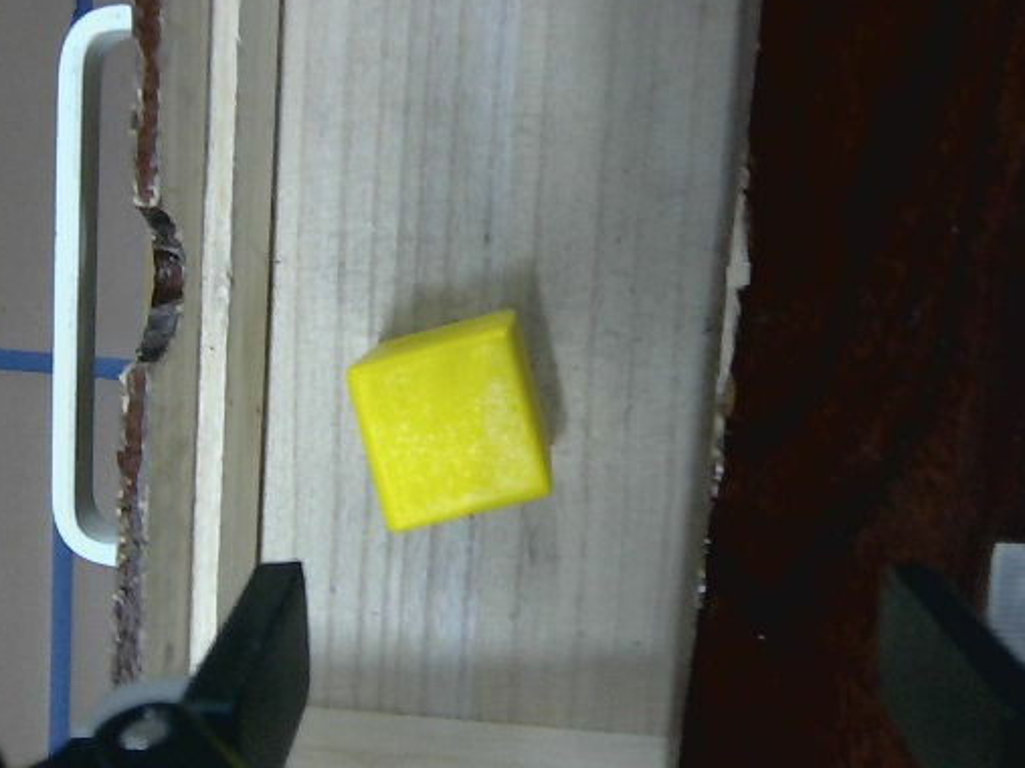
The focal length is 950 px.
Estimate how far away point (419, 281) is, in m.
0.310
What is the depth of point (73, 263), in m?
0.277
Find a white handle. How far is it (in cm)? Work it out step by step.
Location: (89, 534)
Opposite edges: (80, 554), (95, 10)
Size in the image = sqrt((95 - 80)**2 + (554 - 10)**2) = 544 px
Physical size ~ 16.1 cm
Depth = focal length * physical size / size in the image = 950 * 16.1 / 544 = 28.1 cm
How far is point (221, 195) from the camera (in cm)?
27.0
